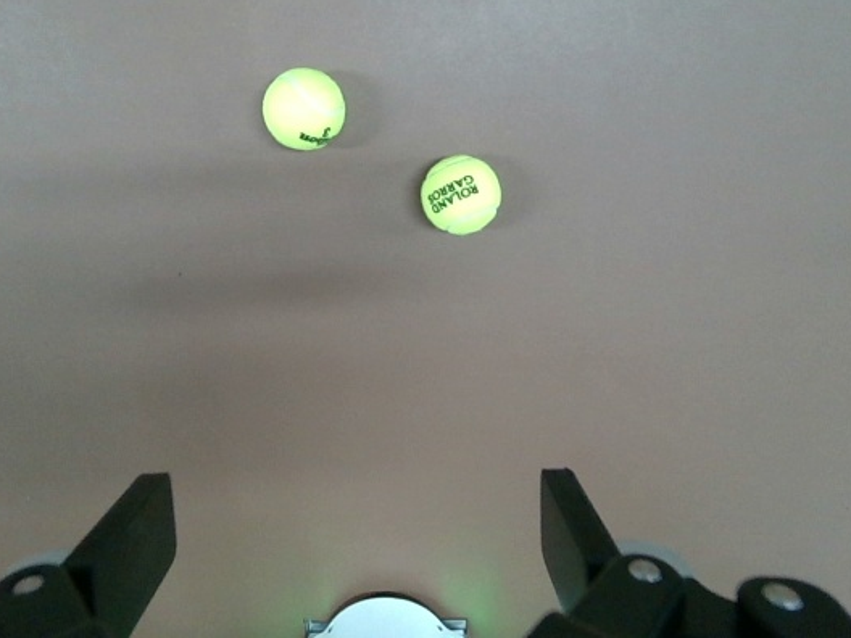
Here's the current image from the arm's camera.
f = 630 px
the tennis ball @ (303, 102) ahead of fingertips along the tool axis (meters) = 0.35
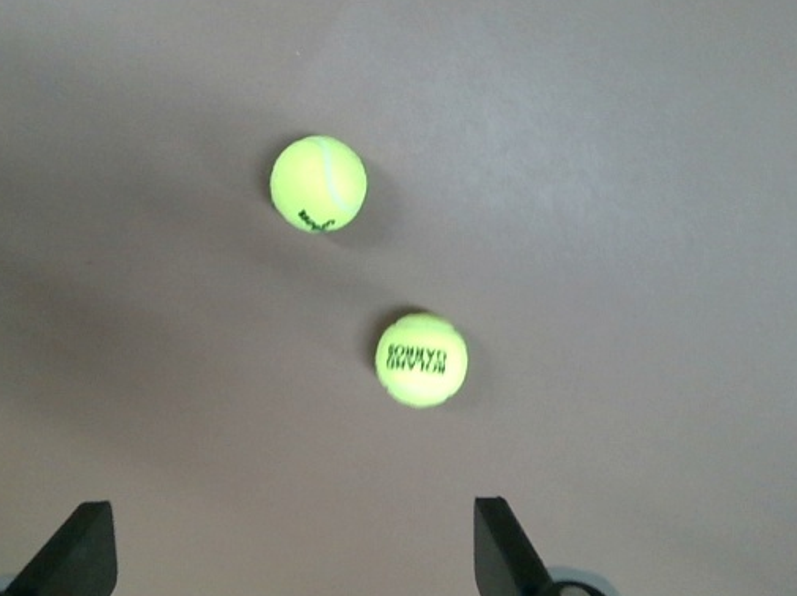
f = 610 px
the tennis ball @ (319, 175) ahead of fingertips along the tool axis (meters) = 0.26
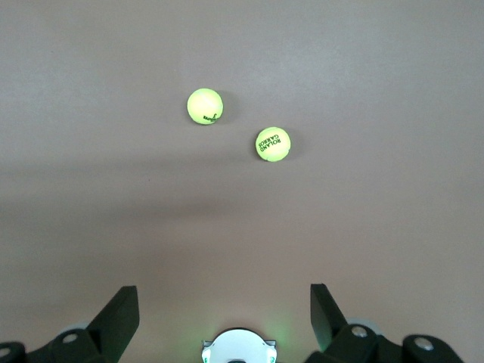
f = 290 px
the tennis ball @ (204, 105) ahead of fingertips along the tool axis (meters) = 0.40
